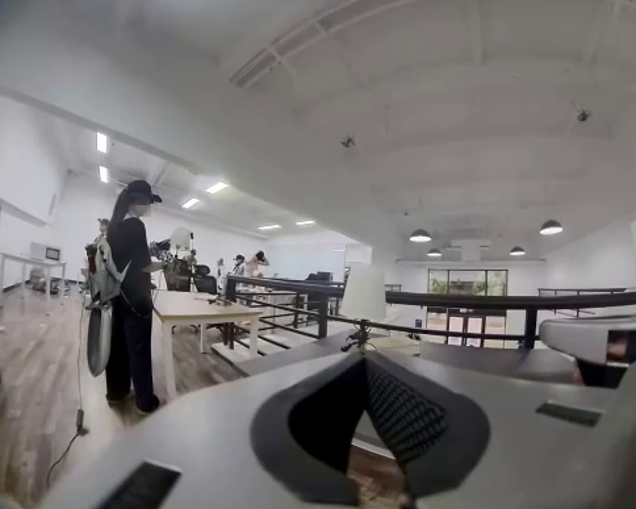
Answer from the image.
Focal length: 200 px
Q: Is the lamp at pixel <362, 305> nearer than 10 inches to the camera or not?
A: No.
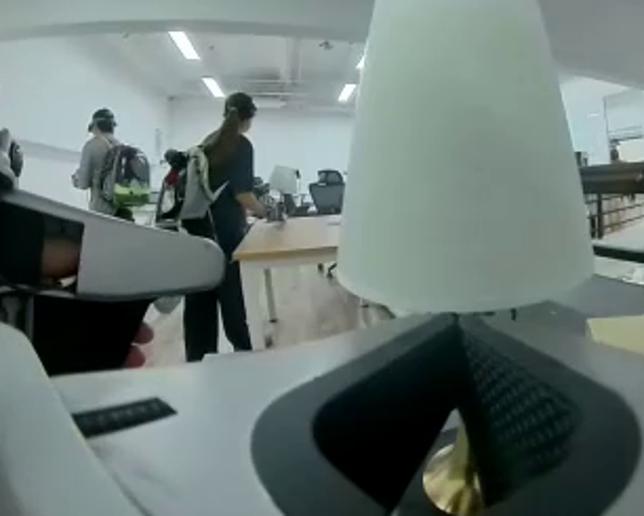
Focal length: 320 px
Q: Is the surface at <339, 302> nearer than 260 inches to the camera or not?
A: Yes.
